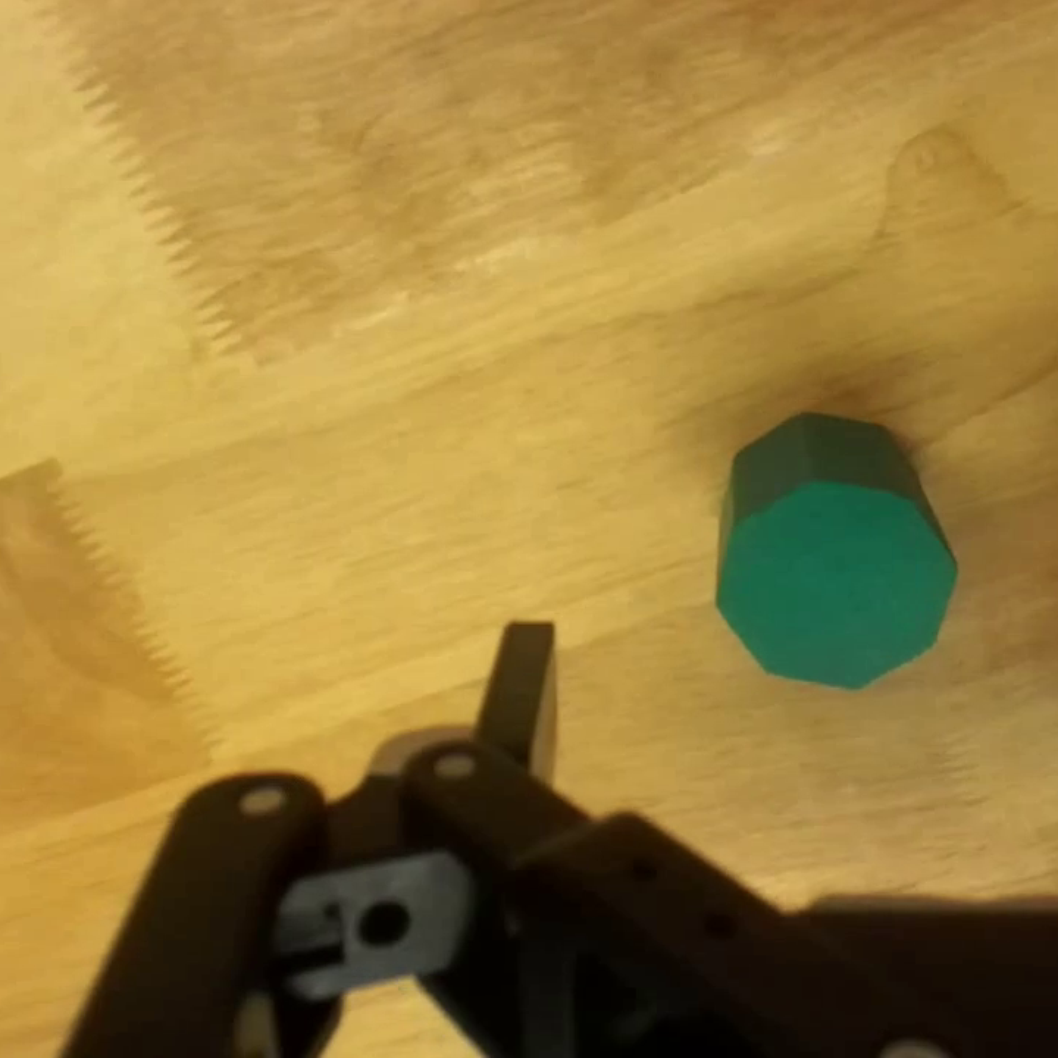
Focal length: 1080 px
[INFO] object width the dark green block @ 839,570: 3.9 centimetres
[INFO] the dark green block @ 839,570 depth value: 18.0 centimetres
